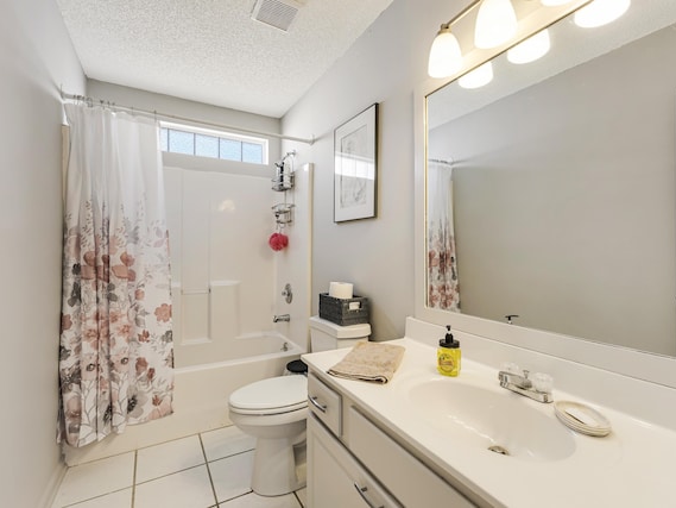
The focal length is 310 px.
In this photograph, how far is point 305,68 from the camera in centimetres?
220

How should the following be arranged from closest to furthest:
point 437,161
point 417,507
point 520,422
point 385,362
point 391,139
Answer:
point 417,507 < point 520,422 < point 385,362 < point 437,161 < point 391,139

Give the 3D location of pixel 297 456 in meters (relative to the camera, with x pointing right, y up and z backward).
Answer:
(-0.22, -1.12, -1.73)

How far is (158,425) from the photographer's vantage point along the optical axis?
75.3 inches

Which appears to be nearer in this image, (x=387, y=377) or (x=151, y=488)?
(x=387, y=377)

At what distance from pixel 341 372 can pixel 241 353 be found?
2.06 m

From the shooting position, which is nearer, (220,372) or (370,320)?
(370,320)

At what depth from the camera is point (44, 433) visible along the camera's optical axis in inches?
56.0

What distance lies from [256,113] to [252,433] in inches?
105

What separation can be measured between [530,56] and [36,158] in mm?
1938

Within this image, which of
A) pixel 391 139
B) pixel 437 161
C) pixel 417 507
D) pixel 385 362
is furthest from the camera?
pixel 391 139

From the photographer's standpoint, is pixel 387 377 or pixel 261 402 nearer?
pixel 387 377

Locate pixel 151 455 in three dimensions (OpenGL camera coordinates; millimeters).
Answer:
(-1079, -1162, -1808)

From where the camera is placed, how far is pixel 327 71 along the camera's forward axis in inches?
87.1

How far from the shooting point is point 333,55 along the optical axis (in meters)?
2.04

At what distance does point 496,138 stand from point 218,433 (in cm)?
225

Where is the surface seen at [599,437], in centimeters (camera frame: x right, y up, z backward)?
(56, -39, -67)

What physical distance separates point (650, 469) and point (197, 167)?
121 inches

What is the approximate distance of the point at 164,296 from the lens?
1877mm

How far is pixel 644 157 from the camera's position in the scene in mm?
762

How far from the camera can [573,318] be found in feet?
2.94

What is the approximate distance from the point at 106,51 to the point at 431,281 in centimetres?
248

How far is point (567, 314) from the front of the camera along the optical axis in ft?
3.00
